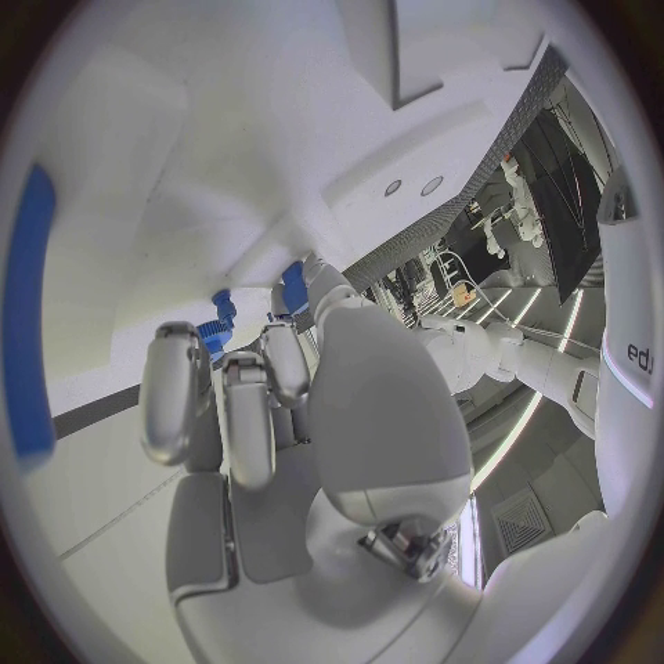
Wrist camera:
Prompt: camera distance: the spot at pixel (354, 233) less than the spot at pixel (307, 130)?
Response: No

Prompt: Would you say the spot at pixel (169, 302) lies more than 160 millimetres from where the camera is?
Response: No

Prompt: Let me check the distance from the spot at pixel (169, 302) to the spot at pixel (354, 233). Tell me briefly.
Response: Roughly 137 millimetres.

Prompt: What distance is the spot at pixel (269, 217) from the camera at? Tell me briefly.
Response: 82 millimetres or so.

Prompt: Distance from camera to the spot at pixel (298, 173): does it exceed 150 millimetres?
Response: No

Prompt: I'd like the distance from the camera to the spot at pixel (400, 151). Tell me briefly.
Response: Maybe 73 millimetres.

